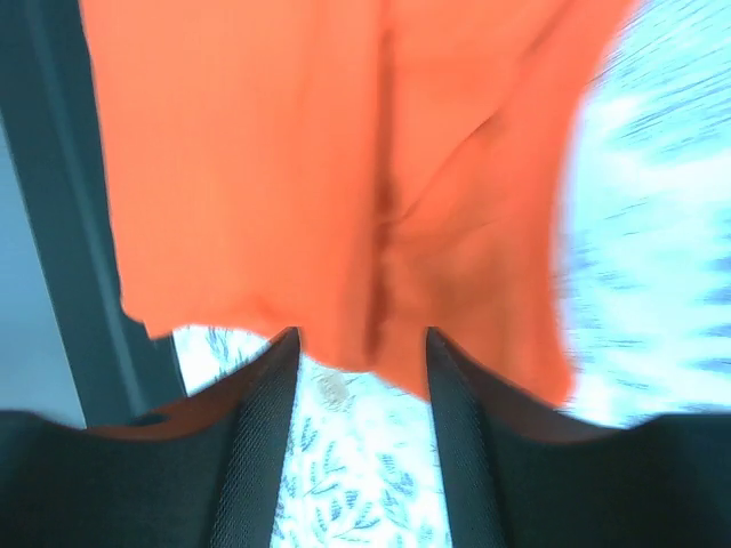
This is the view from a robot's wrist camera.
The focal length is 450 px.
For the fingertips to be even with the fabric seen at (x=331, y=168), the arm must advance 0.078 m.
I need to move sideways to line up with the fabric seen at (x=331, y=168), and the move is 0.014 m to the left.
